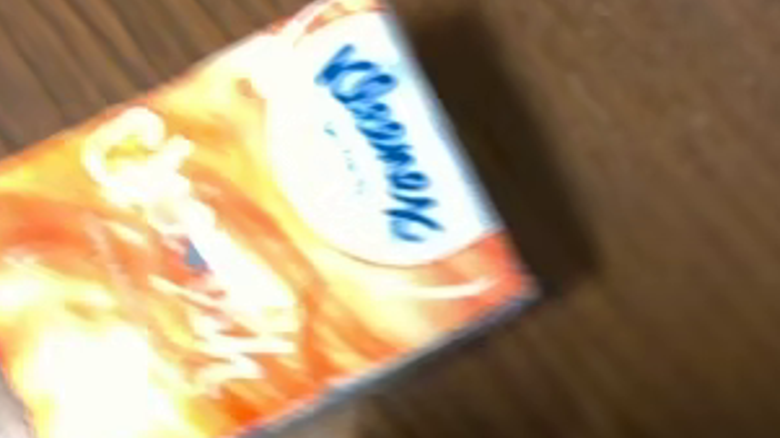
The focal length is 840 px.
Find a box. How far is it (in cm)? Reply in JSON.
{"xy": [234, 247], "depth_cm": 11.4}
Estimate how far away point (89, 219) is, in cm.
11.4
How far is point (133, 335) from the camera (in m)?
0.113
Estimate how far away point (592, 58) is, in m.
0.145
